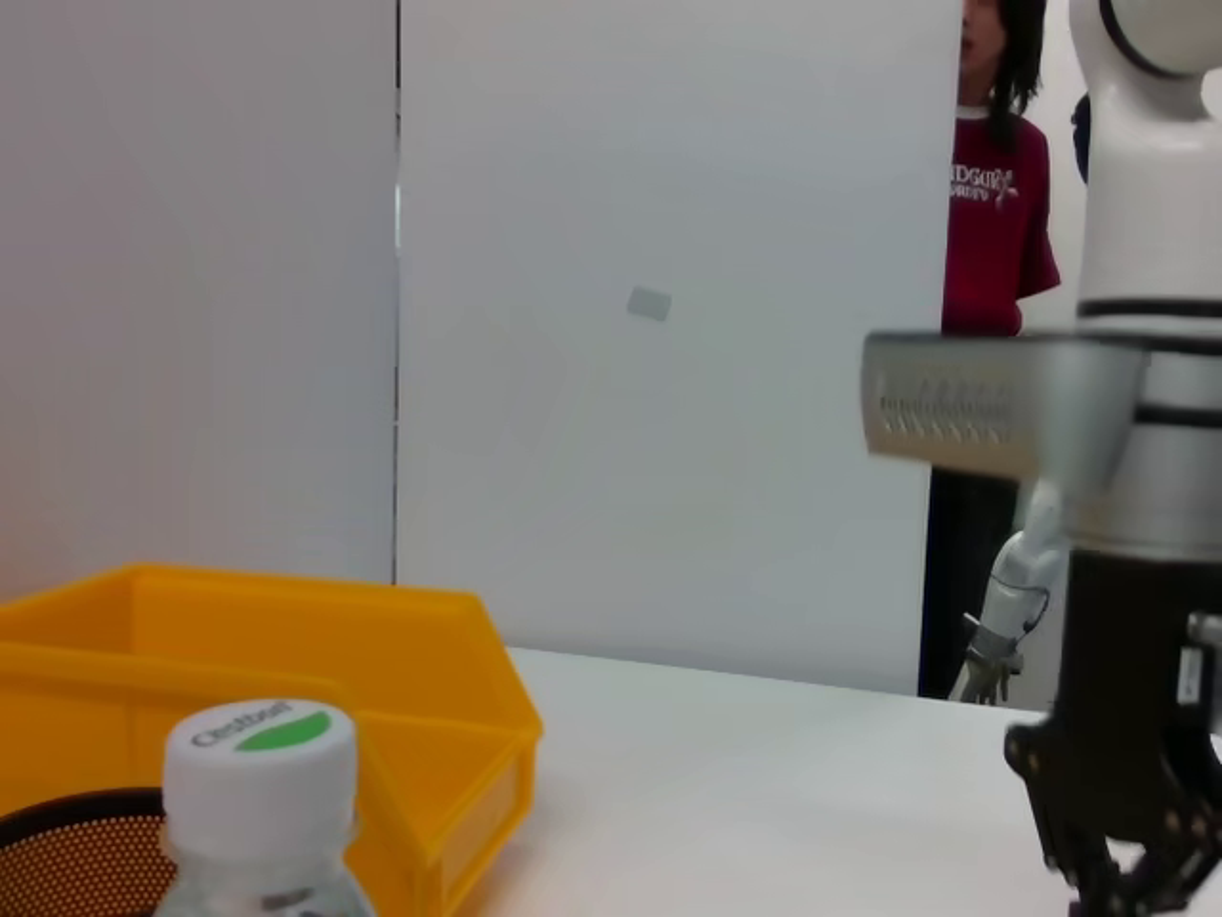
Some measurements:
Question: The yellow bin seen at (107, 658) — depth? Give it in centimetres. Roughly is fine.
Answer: around 43 centimetres

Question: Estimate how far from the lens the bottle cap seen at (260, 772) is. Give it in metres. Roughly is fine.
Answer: around 0.19 metres

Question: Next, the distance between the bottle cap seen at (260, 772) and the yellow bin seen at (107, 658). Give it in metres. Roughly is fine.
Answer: around 0.27 metres

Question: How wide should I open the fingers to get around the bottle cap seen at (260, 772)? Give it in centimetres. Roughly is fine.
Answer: around 3 centimetres

